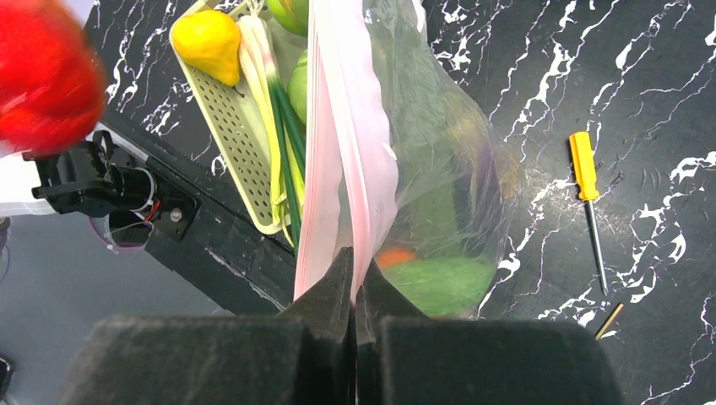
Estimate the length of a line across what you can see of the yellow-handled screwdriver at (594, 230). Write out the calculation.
Actual span ≈ 16.4 cm
Edge pixels: (578, 132), (606, 295)
Span in the image = √((606 - 578)² + (295 - 132)²) = 165 px
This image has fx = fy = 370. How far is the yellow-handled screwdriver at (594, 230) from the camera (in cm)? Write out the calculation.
Depth = focal length × actual span / span in the image = 370 × 16.4 / 165 = 36.8 cm
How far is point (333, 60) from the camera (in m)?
0.098
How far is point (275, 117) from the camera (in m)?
0.395
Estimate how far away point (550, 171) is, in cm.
38.2
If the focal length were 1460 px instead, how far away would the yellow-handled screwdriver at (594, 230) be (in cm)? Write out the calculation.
Depth = focal length × actual span / span in the image = 1460 × 16.4 / 165 = 145.1 cm
